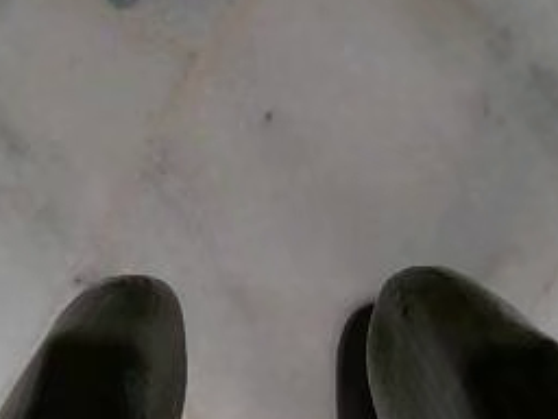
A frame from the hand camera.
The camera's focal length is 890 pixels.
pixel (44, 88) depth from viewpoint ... 27.6 in
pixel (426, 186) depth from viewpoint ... 27.1 in
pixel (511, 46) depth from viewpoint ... 27.6 in
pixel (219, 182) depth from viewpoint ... 27.1 in
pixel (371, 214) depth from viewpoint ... 27.0 in
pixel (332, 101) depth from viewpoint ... 27.4 in
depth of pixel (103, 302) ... 3.4 in
